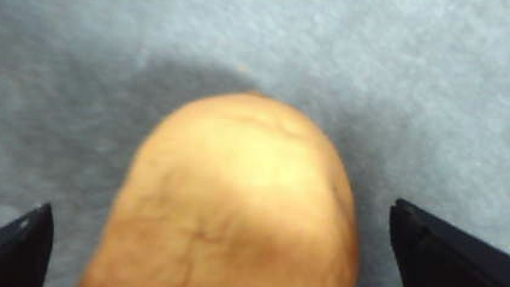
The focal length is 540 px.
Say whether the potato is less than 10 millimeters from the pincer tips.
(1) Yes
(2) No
2
